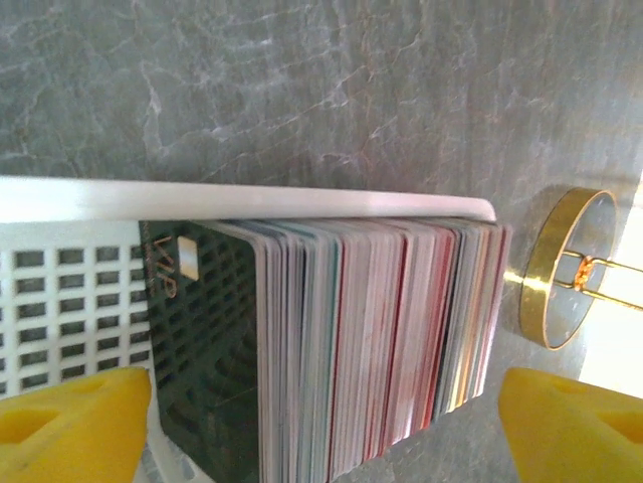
lens-to-surface at (579, 149) distance = 0.336 metres
est. distance the surface at (322, 63) to the surface at (79, 198) = 0.107 metres
distance camera to the surface at (249, 96) = 0.137 metres
the surface at (523, 200) depth (from camera) = 0.293 metres
closer to camera (the surface at (79, 198) vs the surface at (211, 267)) = the surface at (79, 198)
